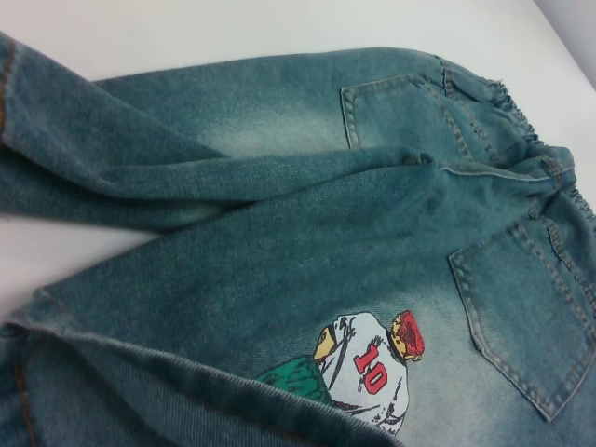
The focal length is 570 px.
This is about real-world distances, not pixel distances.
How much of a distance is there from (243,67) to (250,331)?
16.2 centimetres

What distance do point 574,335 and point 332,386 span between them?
24.9 cm

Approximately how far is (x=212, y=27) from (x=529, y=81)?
1.441 ft

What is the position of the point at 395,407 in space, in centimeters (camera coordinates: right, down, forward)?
(5.1, 8.9, 28.2)

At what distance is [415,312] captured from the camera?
1.062 feet

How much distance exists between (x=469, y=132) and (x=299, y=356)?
0.955ft

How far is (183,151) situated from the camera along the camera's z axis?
0.27 m

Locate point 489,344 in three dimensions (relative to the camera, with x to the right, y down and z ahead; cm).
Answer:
(12.3, 7.3, 35.4)

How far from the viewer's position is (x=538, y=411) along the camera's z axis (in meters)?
0.35

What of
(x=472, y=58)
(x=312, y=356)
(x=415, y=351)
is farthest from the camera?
(x=472, y=58)

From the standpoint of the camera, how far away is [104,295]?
21.4 centimetres

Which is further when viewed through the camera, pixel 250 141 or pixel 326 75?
pixel 326 75

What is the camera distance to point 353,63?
409 mm

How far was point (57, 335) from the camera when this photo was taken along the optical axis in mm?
188

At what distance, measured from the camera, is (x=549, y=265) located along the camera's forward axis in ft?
1.48

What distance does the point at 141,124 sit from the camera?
248 millimetres

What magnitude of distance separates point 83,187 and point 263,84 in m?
0.15

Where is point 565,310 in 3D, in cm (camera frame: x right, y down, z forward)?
(20.7, 6.4, 43.2)

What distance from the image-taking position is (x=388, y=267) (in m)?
0.32

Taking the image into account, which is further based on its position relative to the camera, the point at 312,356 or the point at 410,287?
the point at 410,287

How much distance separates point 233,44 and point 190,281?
0.17 m

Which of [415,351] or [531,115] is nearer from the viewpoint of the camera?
[415,351]

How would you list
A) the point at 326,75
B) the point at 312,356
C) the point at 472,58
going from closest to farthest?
1. the point at 312,356
2. the point at 326,75
3. the point at 472,58
